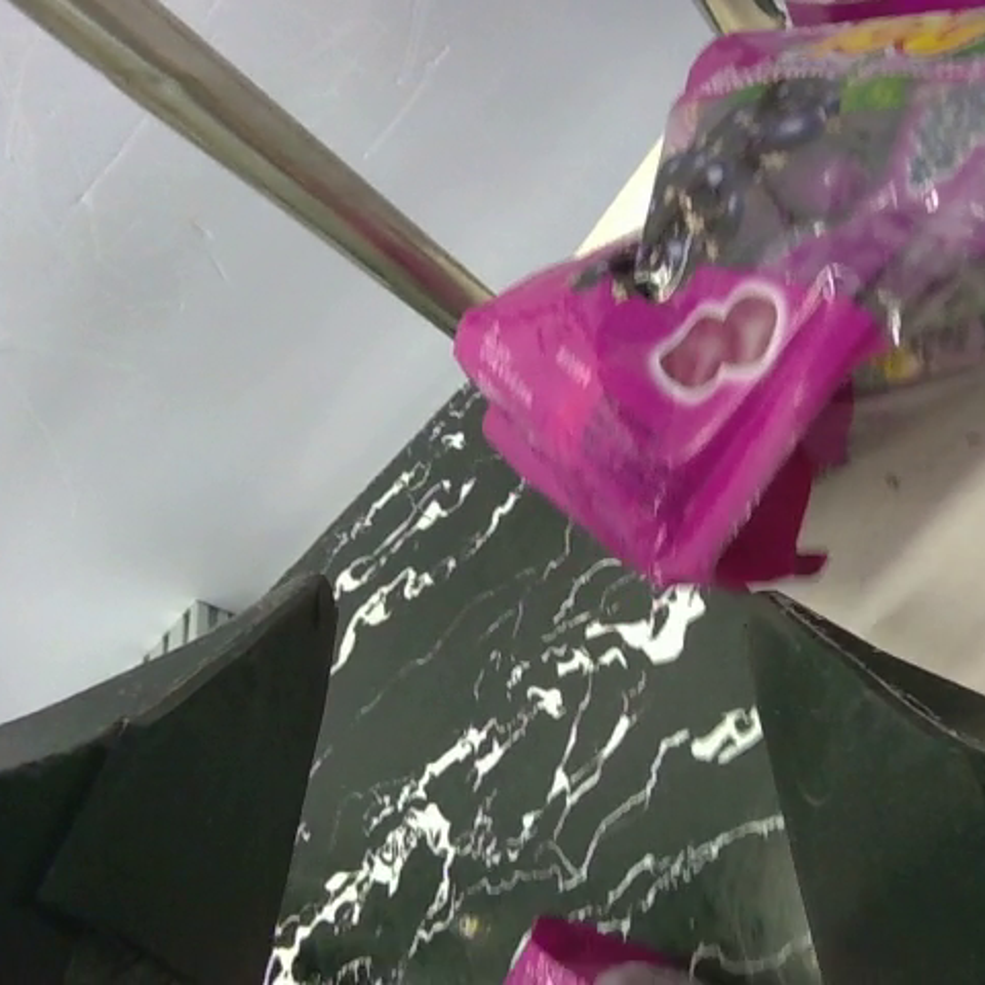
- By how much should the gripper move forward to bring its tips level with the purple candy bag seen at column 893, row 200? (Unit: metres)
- 0.05 m
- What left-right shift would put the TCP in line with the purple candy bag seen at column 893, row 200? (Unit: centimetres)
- Right 7 cm
